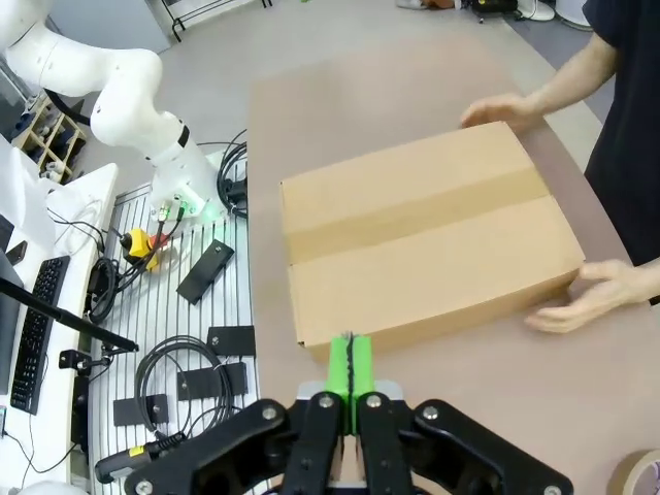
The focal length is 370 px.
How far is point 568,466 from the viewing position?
0.342 metres

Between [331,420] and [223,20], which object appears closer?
[331,420]

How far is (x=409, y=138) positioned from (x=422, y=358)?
39.6cm

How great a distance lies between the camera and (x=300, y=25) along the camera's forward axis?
2.637 metres

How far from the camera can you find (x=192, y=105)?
2.363 metres

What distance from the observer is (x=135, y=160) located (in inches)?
89.98

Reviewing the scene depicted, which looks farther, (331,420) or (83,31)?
(83,31)

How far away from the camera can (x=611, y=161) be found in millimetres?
482

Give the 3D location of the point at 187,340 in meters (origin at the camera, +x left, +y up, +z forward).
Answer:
(0.297, -0.174, 0.712)

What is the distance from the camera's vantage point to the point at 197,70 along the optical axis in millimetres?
2635

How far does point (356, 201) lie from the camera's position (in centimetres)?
47.5

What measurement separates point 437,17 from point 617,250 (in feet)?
8.627

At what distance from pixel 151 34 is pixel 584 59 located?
379.8 cm

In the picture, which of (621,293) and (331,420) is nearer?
(331,420)

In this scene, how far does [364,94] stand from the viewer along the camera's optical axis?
28.94 inches

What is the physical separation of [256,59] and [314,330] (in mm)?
2670

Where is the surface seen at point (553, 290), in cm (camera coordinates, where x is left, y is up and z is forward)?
(-28.3, -4.3, 40.8)
